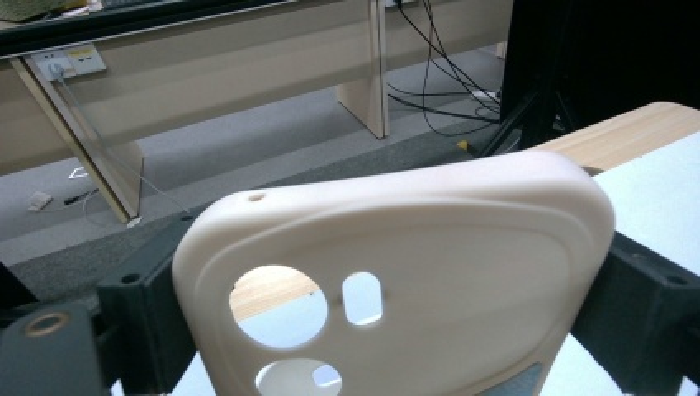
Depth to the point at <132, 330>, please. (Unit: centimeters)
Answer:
The depth is 6 centimeters.
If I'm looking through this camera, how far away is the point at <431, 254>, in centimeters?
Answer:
That's 7 centimeters.
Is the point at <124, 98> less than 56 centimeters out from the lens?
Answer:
No
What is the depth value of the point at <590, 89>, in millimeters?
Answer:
I'd say 1231 millimeters.
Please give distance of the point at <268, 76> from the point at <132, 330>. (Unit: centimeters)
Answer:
Straight line: 149 centimeters.
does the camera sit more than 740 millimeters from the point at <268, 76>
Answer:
Yes
